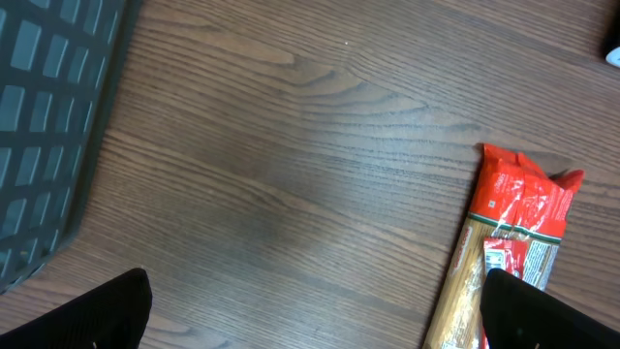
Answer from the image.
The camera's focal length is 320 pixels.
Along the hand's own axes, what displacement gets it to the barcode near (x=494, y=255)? Right 0.158 m, down 0.108 m, forward 0.141 m.
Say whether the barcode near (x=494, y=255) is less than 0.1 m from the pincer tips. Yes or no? No.
